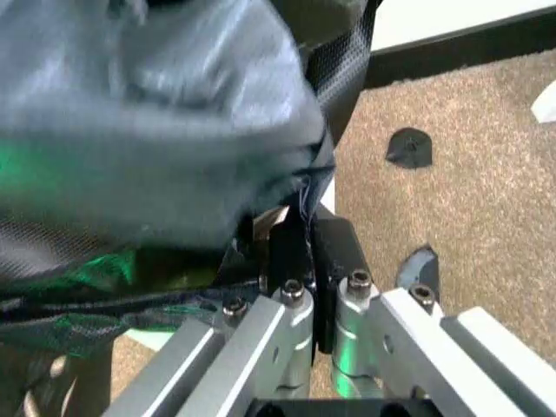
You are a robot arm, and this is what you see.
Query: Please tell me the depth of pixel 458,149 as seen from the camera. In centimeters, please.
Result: 39.7
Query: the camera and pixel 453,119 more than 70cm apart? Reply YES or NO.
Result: NO
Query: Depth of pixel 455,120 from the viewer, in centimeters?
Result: 41.9
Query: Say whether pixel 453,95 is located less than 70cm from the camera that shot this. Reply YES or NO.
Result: YES
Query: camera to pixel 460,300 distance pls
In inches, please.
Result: 12.2
